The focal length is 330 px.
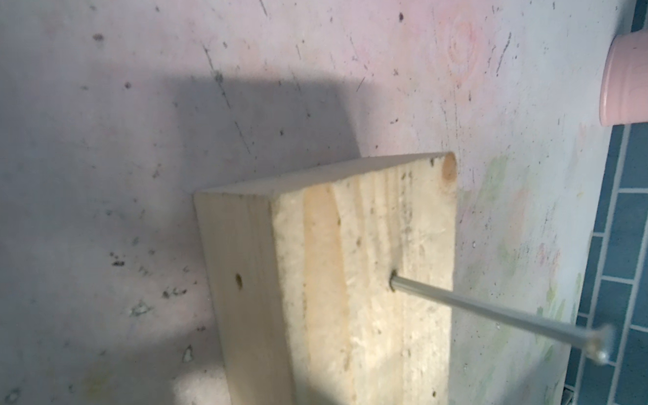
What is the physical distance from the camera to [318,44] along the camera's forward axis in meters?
0.125

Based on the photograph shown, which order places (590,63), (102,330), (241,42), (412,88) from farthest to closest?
(590,63), (412,88), (241,42), (102,330)

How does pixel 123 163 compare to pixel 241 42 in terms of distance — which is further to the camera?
pixel 241 42

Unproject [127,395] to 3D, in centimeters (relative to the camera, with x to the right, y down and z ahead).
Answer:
(-5.5, 5.1, 8.0)

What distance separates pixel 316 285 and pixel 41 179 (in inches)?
2.63

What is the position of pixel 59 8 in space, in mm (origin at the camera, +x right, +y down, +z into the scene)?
(-58, -40, 71)

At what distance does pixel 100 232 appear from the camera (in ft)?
0.249

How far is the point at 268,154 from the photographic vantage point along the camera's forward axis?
0.366 ft

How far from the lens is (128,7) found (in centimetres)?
8.1

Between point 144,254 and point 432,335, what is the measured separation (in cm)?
9.7

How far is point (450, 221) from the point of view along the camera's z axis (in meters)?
0.120

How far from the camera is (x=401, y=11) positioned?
0.518 feet

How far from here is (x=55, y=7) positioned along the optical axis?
0.070m

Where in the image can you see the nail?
(506, 313)

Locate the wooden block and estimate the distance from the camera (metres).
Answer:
(354, 268), 0.085 metres

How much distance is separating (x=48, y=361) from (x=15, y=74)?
61 millimetres

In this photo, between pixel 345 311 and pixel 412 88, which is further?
pixel 412 88

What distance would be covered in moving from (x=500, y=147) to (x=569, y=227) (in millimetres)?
243

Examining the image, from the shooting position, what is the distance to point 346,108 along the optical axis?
0.451 ft
